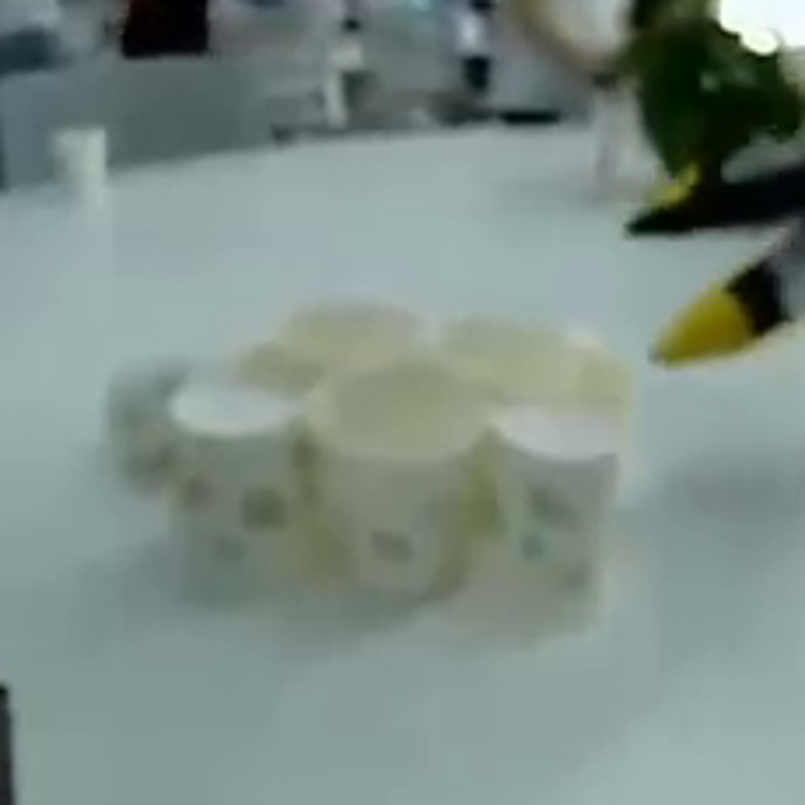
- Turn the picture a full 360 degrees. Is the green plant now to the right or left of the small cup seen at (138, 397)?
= right
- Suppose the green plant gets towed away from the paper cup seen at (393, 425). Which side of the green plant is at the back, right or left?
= left
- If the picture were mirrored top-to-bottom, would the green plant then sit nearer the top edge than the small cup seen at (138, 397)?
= no
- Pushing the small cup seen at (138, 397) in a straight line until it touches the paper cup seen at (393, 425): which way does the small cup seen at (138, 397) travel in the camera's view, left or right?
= right
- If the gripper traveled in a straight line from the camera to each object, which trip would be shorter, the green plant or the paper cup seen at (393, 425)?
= the paper cup
